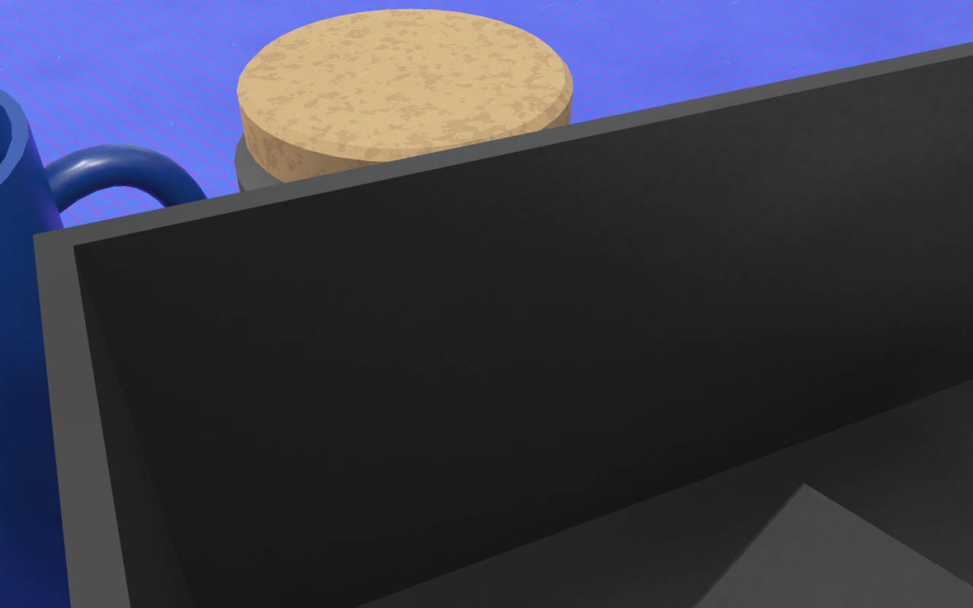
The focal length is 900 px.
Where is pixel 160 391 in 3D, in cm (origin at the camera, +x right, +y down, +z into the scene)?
(-5.6, 1.5, 15.6)

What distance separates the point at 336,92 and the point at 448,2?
13.81 inches

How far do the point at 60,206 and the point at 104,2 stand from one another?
377 millimetres

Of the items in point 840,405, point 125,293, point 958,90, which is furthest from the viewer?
point 840,405

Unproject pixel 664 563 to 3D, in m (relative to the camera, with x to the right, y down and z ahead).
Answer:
(0.045, 0.066, 0.230)

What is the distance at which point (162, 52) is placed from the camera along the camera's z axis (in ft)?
1.541

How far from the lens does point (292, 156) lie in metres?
0.191

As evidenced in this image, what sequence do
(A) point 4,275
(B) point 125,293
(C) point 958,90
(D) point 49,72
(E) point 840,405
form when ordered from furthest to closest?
(D) point 49,72
(E) point 840,405
(C) point 958,90
(A) point 4,275
(B) point 125,293

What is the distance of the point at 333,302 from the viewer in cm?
16.0

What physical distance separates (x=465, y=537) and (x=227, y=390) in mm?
83

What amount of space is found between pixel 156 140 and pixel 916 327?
31.3 centimetres

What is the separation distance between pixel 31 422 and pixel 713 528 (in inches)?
6.52

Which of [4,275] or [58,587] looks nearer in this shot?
[4,275]

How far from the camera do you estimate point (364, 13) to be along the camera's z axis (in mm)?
239

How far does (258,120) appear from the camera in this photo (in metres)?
0.195

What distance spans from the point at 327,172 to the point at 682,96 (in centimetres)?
29.2

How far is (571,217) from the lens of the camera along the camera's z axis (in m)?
0.172

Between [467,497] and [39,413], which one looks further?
[467,497]

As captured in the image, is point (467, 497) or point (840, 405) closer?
point (467, 497)

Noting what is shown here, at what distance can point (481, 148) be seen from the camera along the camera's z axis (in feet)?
0.517

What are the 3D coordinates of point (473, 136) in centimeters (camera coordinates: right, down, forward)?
(-0.3, -3.5, 18.8)

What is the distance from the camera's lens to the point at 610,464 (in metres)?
0.228

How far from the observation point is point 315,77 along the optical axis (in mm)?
208
